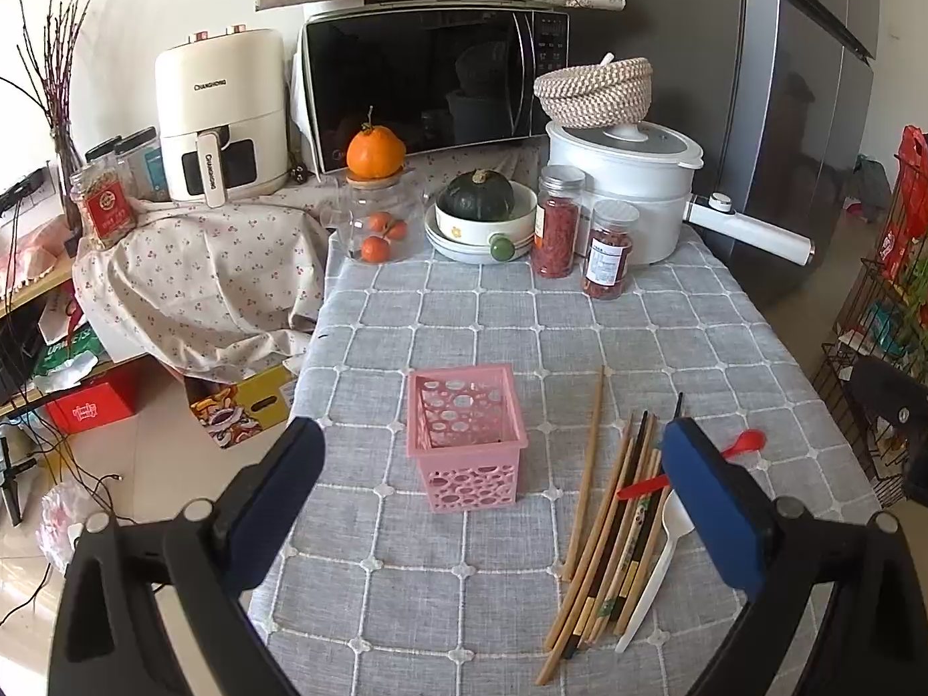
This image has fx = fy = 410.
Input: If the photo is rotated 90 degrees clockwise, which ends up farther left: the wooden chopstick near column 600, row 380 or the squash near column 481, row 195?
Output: the wooden chopstick
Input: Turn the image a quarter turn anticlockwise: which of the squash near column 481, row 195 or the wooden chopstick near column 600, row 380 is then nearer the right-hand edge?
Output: the wooden chopstick
